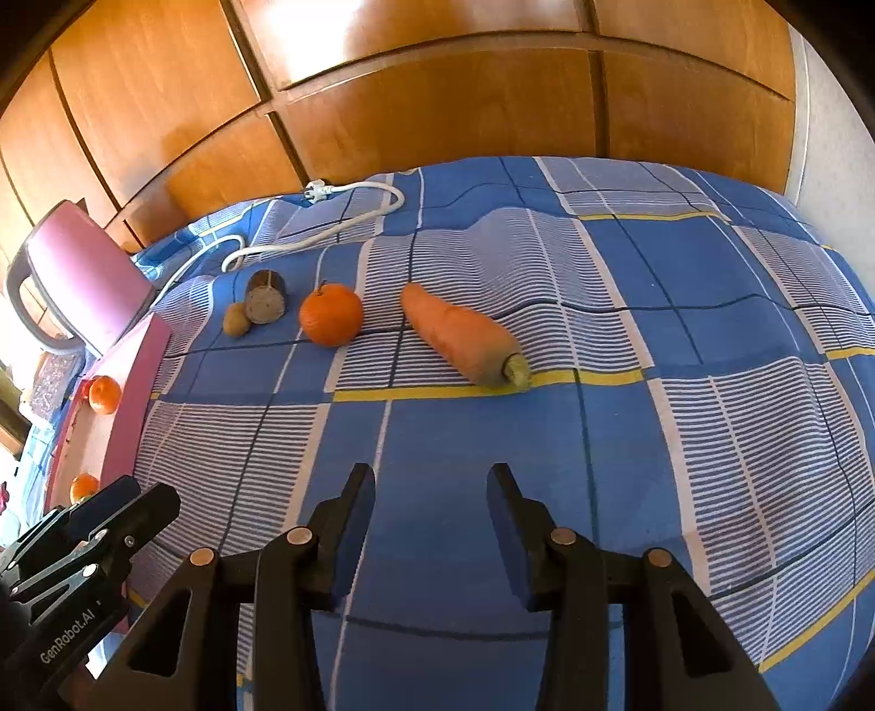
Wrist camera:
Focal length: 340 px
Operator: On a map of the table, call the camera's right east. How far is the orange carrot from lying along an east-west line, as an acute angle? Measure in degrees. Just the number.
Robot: 53
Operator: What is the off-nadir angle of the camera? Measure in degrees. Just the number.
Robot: 43
